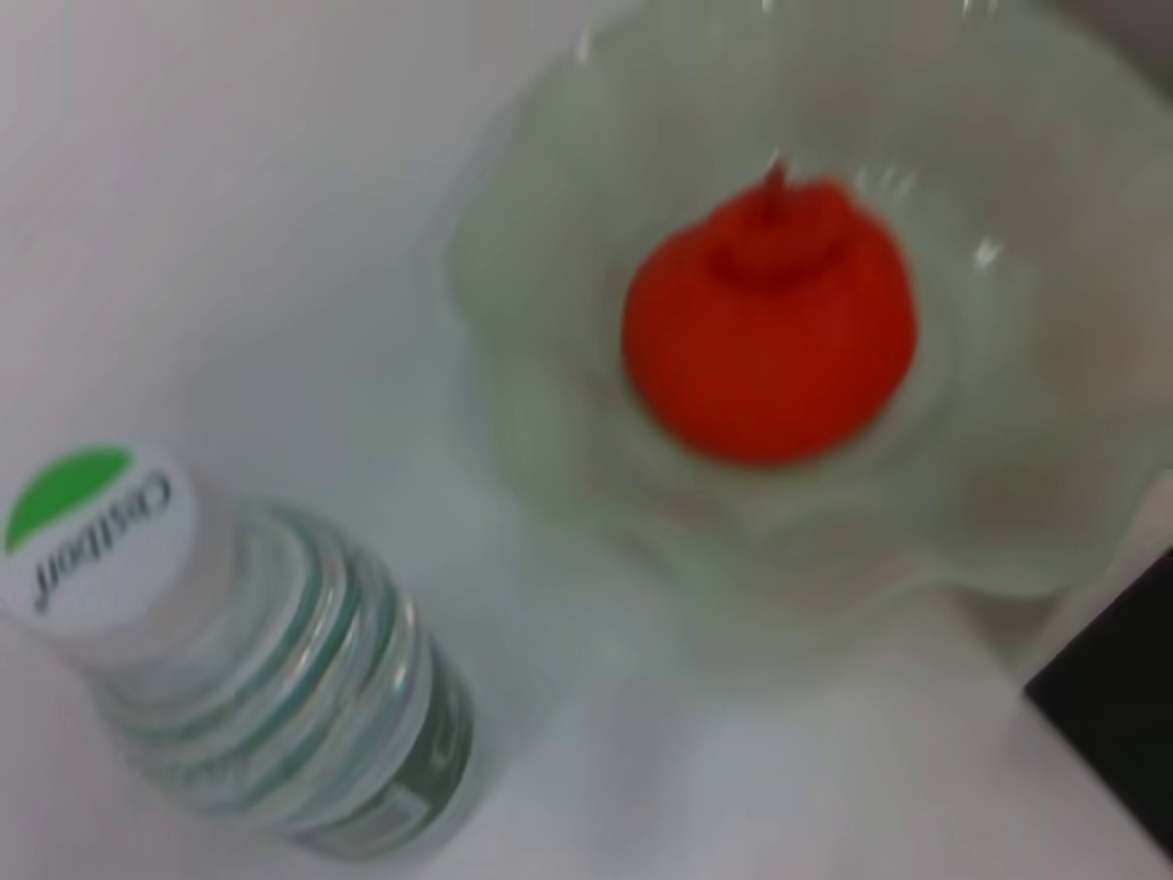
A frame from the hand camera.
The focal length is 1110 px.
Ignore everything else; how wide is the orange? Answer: I'd say 8.6 centimeters.
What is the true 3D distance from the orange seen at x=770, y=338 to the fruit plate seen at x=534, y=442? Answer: Roughly 7.2 centimeters.
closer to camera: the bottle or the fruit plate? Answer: The bottle is closest.
